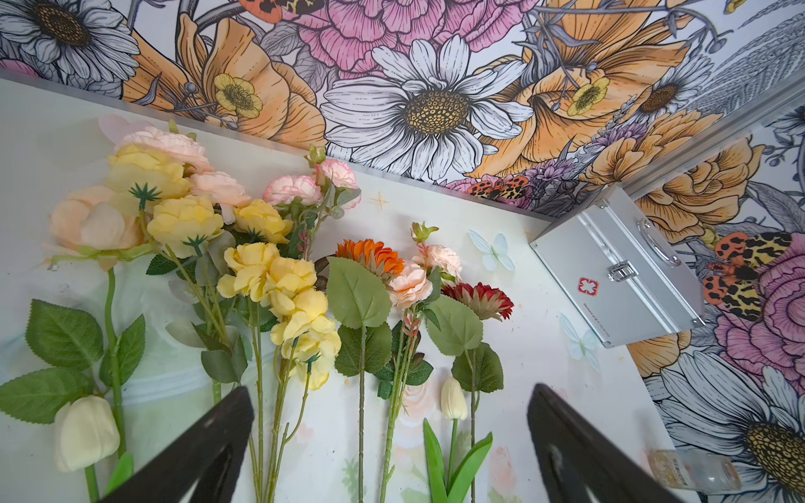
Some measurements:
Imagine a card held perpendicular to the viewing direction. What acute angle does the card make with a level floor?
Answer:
42°.
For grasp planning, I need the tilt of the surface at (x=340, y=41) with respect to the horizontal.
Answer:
89°.
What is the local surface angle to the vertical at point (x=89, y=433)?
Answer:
60°.
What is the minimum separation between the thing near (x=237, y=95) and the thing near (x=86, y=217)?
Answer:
18.9 cm.
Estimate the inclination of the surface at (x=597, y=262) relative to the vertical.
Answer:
0°.
